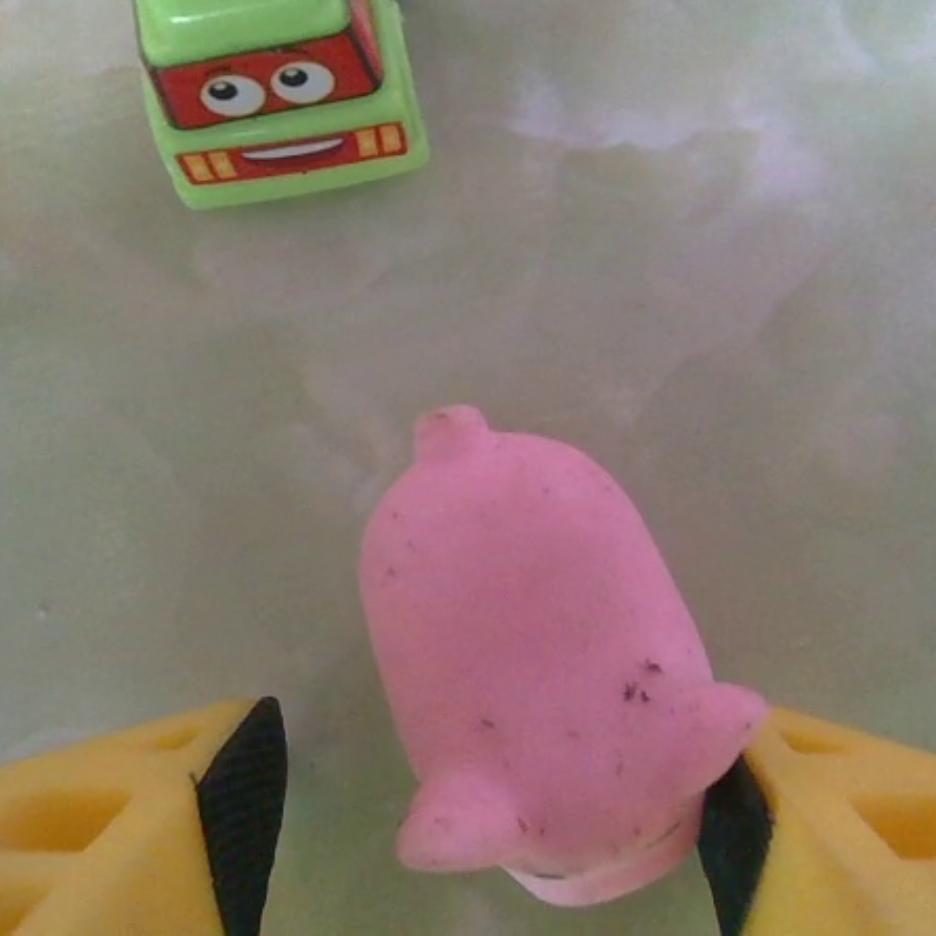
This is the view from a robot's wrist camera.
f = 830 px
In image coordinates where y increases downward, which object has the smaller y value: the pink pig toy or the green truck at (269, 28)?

The green truck

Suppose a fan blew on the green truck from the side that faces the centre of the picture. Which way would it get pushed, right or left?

Left

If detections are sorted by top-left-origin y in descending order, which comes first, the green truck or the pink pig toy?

The pink pig toy

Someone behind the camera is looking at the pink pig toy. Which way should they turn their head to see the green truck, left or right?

Left

